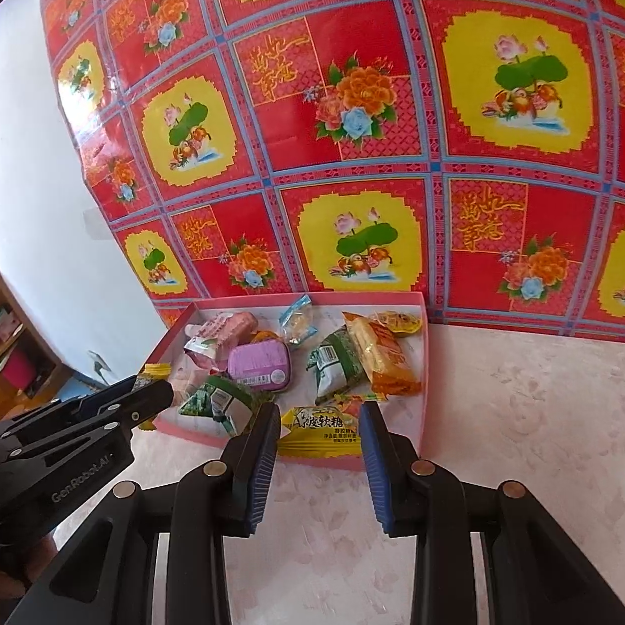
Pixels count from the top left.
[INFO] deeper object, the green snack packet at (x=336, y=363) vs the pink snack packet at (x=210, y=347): the pink snack packet
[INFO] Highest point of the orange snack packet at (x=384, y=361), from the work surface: 4.0 cm
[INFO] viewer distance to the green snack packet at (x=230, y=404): 23.0 cm
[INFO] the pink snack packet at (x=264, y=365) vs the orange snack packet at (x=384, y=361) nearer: the orange snack packet
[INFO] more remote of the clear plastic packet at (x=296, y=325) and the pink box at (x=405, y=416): the clear plastic packet
